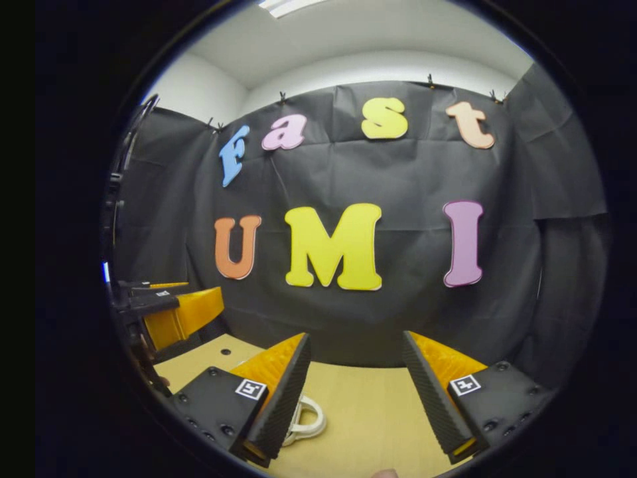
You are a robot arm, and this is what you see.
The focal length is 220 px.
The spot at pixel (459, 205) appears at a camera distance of 64 cm.
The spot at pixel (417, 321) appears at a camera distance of 65 cm.
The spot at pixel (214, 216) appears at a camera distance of 112 cm.
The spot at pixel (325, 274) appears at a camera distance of 80 cm.
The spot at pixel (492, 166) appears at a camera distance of 62 cm.
